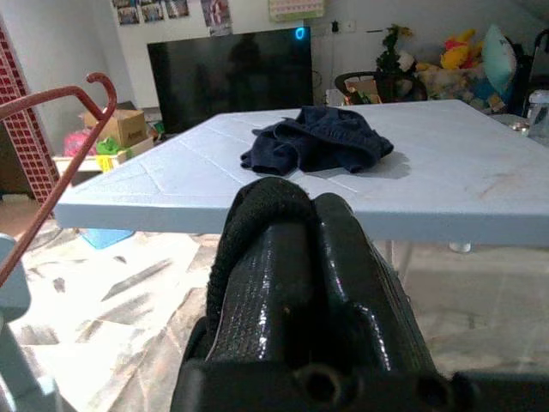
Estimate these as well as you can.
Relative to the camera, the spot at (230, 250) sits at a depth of 70 mm.
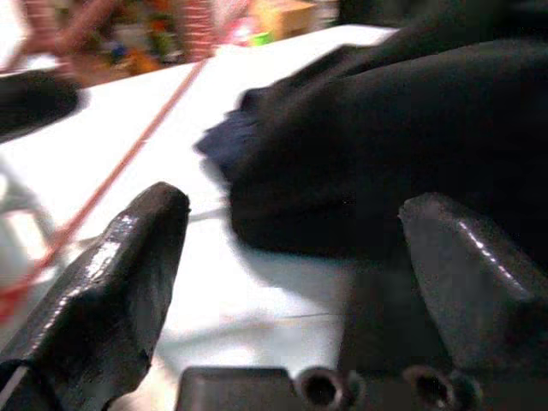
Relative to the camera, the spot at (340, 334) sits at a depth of 162 mm.
